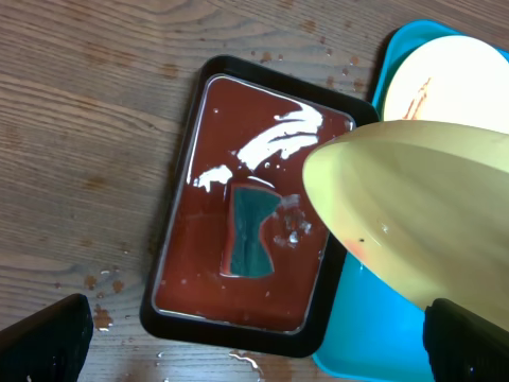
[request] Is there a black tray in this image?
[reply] Yes.
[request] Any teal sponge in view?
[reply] Yes.
